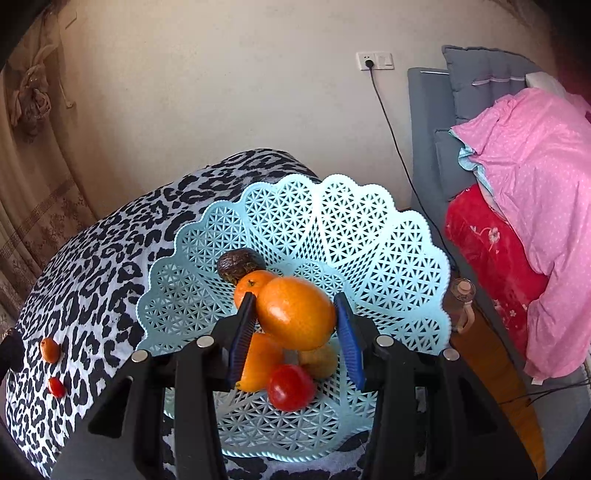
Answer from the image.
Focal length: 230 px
Does a 90 millimetres opening suffice to grasp the large orange fruit @ (294, 310) across its width?
yes
Depth reading at the smooth orange fruit @ (257, 279), in millimetres?
161
